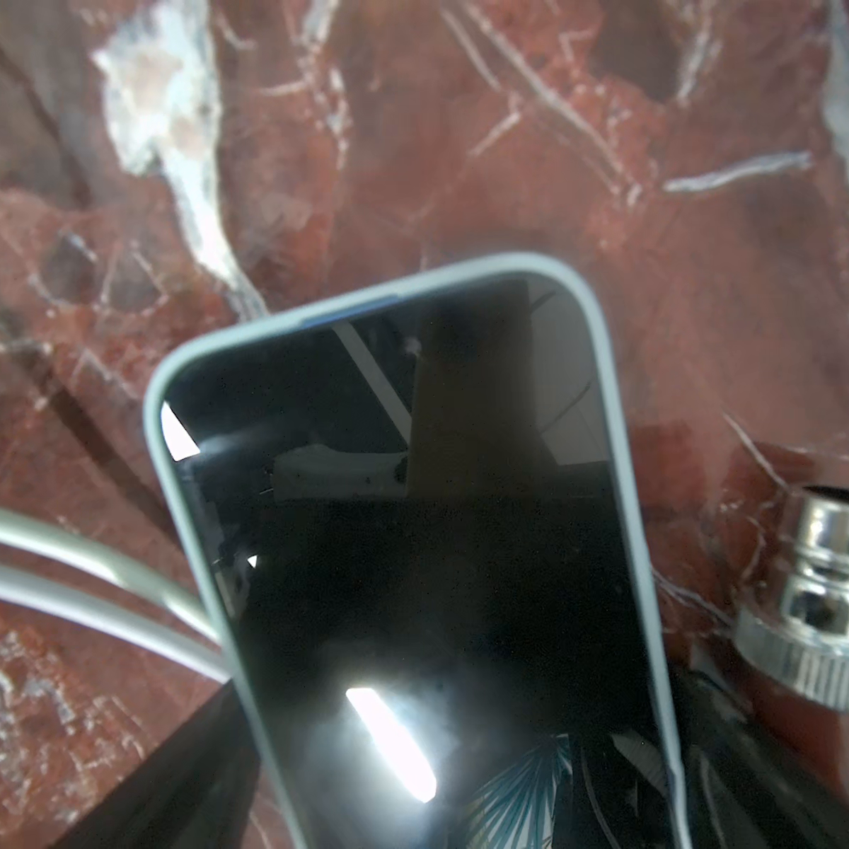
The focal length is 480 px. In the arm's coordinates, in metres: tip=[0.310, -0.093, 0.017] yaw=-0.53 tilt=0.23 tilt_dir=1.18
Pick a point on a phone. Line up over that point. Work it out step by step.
Phone: pixel (411, 478)
Spot straight below the gripper: (465, 691)
Offset right in the image ≈ -0.008 m
Offset up in the image ≈ 0.044 m
Image right, in the arm's axes = (cos(yaw), sin(yaw)) = (cos(-0.53), sin(-0.53)) = (0.863, -0.506)
Image up, in the arm's axes = (-sin(yaw), cos(yaw)) = (0.506, 0.863)
Move = offset right · image right + offset up · image up = -0.008 · (0.863, -0.506) + 0.044 · (0.506, 0.863) = (0.015, 0.042) m
Target = tip + move = (0.310, -0.093) + (0.015, 0.042) = (0.325, -0.051) m
Distance to move = √(0.015² + 0.042²) = 0.045 m
Lined up before moving (within 0.02 m)? 0.045 ≥ 0.02, so no
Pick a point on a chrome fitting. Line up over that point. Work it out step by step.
Chrome fitting: pixel (838, 610)
Spot straight below the gripper: (465, 691)
Offset right in the image ≈ 0.058 m
Offset up in the image ≈ 0.027 m
Image right, in the arm's axes = (cos(yaw), sin(yaw)) = (cos(-0.53), sin(-0.53)) = (0.863, -0.506)
Image up, in the arm's axes = (-sin(yaw), cos(yaw)) = (0.506, 0.863)
Move = offset right · image right + offset up · image up = 0.058 · (0.863, -0.506) + 0.027 · (0.506, 0.863) = (0.064, -0.006) m
Target = tip + move = (0.310, -0.093) + (0.064, -0.006) = (0.374, -0.099) m
Distance to move = √(0.064² + (-0.006)²) = 0.064 m
Lined up before moving (within 0.02 m)? 0.064 ≥ 0.02, so no
